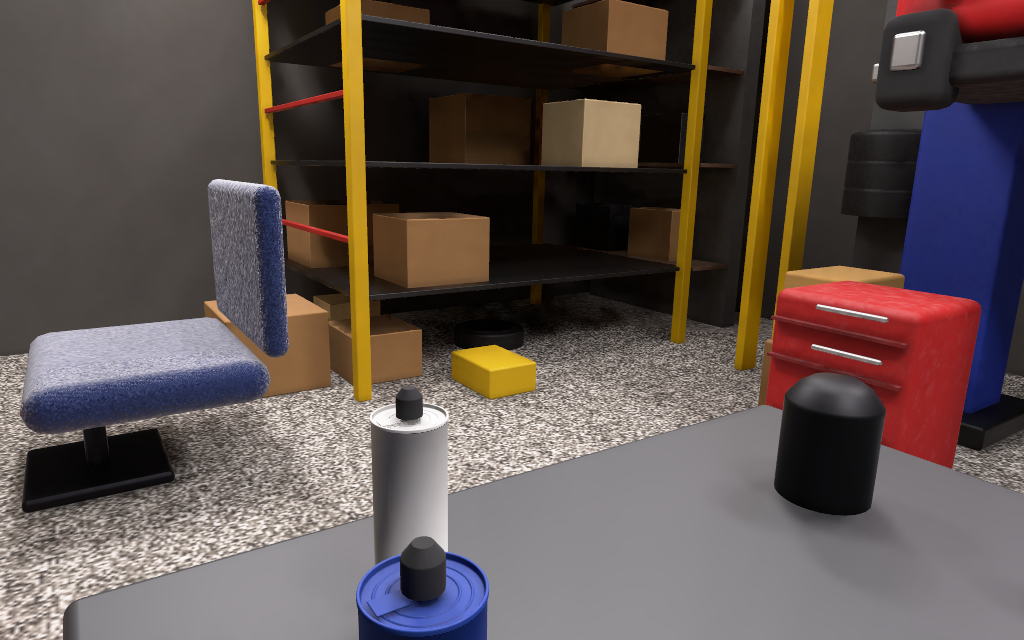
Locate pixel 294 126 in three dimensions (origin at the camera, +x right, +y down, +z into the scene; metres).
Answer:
(-1.653, -1.471, 5.017)

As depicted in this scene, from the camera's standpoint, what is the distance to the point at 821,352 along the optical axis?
2.48 m

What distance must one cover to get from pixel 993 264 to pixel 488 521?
331.5 cm

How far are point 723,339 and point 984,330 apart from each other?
2044mm

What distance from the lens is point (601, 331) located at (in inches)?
208.62

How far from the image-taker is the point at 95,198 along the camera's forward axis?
173.37 inches

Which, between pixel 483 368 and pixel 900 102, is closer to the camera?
pixel 900 102

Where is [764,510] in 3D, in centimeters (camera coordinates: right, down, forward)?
(32.1, 24.2, 83.9)

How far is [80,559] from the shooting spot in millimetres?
2128

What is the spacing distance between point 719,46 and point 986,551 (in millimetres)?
5213

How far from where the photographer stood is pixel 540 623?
0.62 metres

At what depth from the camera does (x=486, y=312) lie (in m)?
5.91

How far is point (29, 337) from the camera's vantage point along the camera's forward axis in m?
4.35

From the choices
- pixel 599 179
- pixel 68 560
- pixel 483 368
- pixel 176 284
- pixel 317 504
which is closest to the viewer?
pixel 68 560

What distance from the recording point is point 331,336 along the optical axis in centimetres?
407.1

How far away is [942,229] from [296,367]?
135.84 inches

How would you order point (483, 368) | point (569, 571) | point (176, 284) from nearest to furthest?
1. point (569, 571)
2. point (483, 368)
3. point (176, 284)

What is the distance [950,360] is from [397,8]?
3810 millimetres

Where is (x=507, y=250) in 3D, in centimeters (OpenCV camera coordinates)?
(-3.8, -59.1, 561.3)

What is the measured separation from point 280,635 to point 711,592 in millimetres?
420

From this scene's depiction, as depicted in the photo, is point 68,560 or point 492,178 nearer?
point 68,560

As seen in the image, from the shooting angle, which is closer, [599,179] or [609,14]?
[609,14]

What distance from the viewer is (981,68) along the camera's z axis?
240.9 cm
